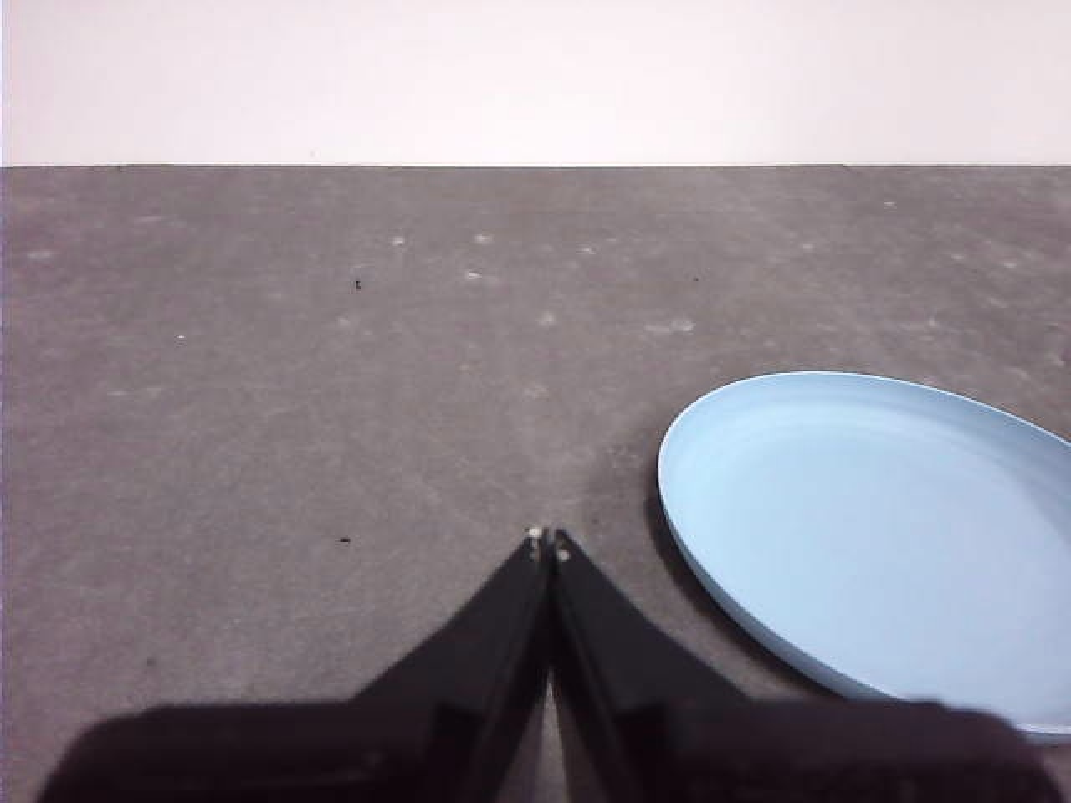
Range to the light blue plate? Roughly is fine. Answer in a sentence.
It's 317mm away.
